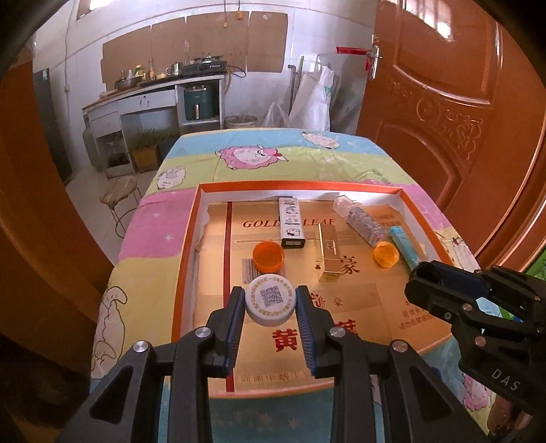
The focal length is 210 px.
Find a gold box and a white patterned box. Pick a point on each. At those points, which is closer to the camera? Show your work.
Gold box: pixel (328, 252), depth ≈ 19.5 cm
White patterned box: pixel (291, 223), depth ≈ 22.8 cm
Compare the depths: 19.5 < 22.8
Closer to the camera: gold box
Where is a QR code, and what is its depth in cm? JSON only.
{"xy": [271, 299], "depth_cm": 11.3}
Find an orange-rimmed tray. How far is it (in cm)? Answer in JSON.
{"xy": [191, 238], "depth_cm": 20.1}
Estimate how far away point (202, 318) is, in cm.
16.5
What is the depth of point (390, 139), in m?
0.702
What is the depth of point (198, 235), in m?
0.220
